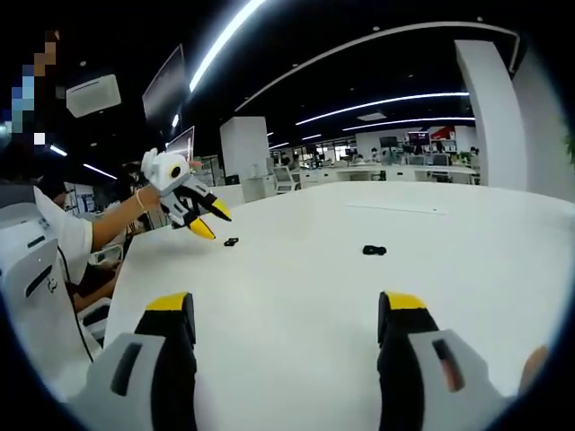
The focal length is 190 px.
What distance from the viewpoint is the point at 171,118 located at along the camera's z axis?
0.899m

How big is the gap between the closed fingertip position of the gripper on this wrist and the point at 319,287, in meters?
0.070

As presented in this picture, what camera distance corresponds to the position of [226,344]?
0.124 metres

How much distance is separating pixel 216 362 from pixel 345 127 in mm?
5661

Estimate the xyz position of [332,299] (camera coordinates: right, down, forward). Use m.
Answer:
(0.044, 0.079, 0.168)

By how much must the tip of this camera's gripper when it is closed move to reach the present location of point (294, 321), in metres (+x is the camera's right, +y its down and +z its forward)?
(-0.005, 0.035, 0.020)

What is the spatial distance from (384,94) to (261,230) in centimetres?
482.5

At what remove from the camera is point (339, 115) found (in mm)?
4752

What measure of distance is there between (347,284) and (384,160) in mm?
4733

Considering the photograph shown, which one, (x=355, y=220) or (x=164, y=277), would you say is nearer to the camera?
(x=164, y=277)

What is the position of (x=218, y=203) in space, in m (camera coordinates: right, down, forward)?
(-0.129, -0.025, 0.344)

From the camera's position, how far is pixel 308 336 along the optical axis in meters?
0.127

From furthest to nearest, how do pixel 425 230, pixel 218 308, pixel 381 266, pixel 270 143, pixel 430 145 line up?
pixel 270 143 > pixel 430 145 > pixel 425 230 > pixel 381 266 > pixel 218 308

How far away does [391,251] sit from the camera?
0.234 m

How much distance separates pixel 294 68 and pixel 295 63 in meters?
0.164

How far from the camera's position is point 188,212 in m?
0.313

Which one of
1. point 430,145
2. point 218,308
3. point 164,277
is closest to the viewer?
point 218,308

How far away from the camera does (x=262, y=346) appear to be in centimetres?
12.2

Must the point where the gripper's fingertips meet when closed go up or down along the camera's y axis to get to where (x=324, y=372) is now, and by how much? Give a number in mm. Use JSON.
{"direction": "down", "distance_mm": 46}

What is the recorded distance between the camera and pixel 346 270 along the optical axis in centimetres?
21.3

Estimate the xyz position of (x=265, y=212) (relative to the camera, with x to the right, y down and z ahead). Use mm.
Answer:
(-66, -14, 588)

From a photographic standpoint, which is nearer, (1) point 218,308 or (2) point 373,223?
(1) point 218,308

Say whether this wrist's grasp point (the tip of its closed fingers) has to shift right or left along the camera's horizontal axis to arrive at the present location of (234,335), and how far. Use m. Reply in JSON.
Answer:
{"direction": "left", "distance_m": 0.056}

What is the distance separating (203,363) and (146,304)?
0.423 ft

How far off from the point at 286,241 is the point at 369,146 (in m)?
5.322

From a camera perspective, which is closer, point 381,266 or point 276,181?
point 381,266

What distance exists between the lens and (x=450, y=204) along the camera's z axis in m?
0.389
